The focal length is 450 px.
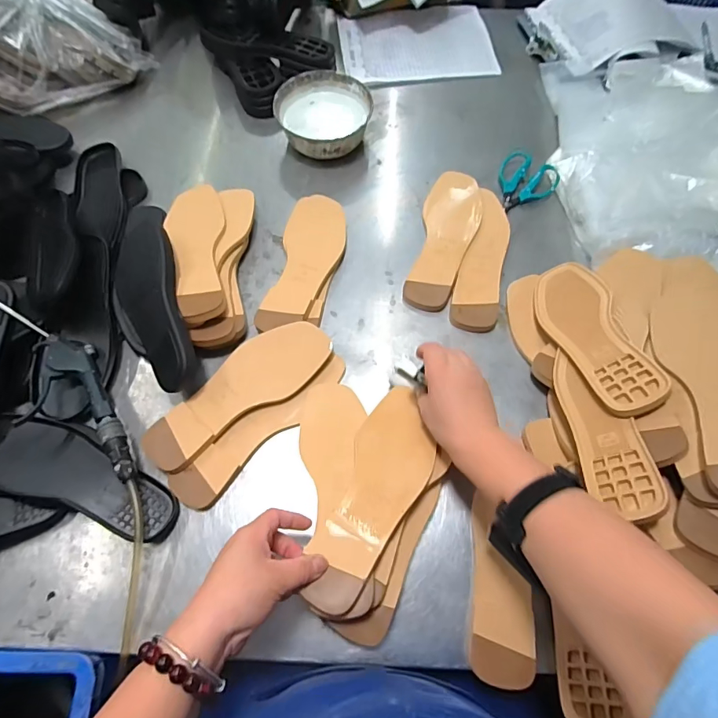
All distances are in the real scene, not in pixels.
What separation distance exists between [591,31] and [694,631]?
35.11 inches

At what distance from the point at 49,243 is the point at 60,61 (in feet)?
1.038

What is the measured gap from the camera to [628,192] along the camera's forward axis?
60.6 cm

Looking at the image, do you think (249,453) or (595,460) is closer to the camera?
(595,460)

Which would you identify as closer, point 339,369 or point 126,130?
point 339,369

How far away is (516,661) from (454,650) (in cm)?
5.9

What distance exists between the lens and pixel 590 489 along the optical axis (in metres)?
0.438

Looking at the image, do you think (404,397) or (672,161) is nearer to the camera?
(404,397)

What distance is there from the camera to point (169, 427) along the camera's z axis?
50.9 cm

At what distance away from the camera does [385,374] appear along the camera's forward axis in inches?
22.45

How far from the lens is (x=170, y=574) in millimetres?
477

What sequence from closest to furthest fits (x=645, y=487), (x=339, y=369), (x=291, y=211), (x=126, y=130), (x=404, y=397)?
(x=645, y=487) < (x=404, y=397) < (x=339, y=369) < (x=291, y=211) < (x=126, y=130)

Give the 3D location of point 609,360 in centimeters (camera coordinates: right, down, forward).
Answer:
(27.4, 0.2, 48.7)

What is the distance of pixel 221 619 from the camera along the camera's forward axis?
0.325 metres

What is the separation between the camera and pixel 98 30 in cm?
72.2

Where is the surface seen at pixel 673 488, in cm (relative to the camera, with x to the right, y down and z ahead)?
(30.7, 12.6, 43.4)

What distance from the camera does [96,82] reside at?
0.760m

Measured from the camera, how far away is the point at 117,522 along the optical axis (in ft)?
1.560

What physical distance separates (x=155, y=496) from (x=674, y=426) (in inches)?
21.46

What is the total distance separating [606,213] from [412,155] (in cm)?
30.6

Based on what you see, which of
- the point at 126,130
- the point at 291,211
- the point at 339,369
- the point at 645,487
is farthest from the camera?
the point at 126,130

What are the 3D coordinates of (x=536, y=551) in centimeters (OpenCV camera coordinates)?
(13.7, 14.9, 34.5)

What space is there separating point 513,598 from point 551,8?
3.141 feet
